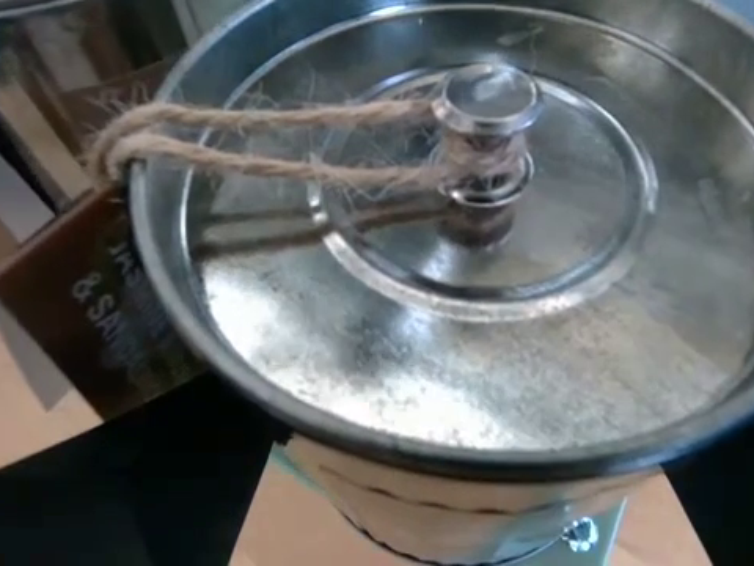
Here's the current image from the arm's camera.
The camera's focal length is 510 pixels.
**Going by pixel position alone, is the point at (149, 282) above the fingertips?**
Yes.

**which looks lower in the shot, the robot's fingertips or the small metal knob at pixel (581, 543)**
In the shot, the small metal knob at pixel (581, 543) appears lower than the robot's fingertips.

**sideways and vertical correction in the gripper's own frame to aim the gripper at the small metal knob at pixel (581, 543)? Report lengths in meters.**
Go 0.067 m to the right and 0.144 m down.

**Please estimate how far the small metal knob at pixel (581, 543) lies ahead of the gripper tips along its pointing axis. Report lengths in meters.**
About 0.084 m along the axis.

